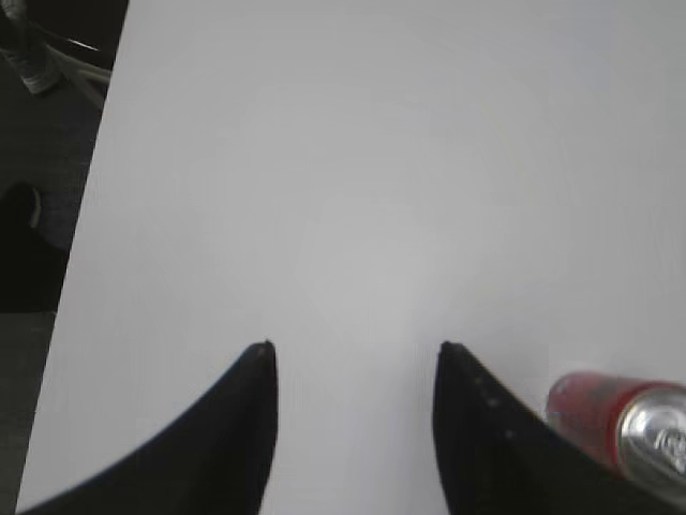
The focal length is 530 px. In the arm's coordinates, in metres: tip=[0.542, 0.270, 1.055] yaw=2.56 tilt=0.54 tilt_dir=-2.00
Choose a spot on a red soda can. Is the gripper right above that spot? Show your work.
Red soda can: pixel (622, 424)
Spot straight below the gripper: (380, 348)
Error right in the image ≈ 0.113 m
Error up in the image ≈ -0.026 m
Image right, in the arm's axes = (cos(yaw), sin(yaw)) = (cos(2.56), sin(2.56)) = (-0.836, 0.549)
Image up, in the arm's axes = (-sin(yaw), cos(yaw)) = (-0.549, -0.836)
Move = error right * image right + error up * image up = 0.113 * (-0.836, 0.549) + (-0.026) * (-0.549, -0.836) = (-0.080, 0.084) m
New position = tip + move = (0.542, 0.270) + (-0.080, 0.084) = (0.462, 0.354) m
Length of the move = sqrt((-0.080)^2 + 0.084^2) = 0.116 m
Lined up (within 0.02 m)? 0.116 >= 0.02, so no
